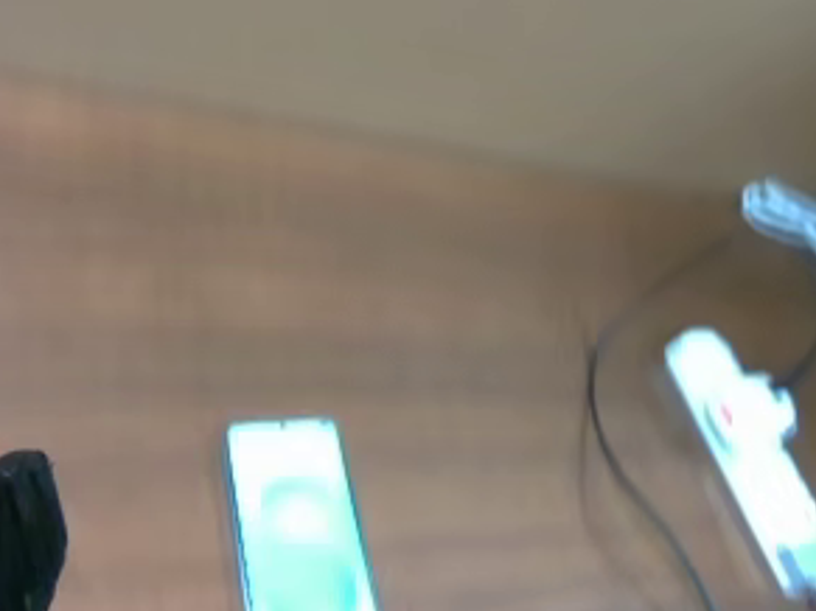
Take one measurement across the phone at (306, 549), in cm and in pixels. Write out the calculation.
Physical size ≈ 6.8 cm
Edge pixels: (239, 558), (362, 543)
Apparent size = sqrt((362 - 239)^2 + (558 - 543)^2) = 124 px
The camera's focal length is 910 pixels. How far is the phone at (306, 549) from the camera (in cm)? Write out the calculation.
Depth = focal length * physical size / apparent size = 910 * 6.8 / 124 = 49.9 cm
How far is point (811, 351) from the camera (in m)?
0.889
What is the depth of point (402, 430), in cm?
58.5
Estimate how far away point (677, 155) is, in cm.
90.7
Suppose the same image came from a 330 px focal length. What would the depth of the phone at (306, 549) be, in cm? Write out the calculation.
Depth = focal length * physical size / apparent size = 330 * 6.8 / 124 = 18.1 cm
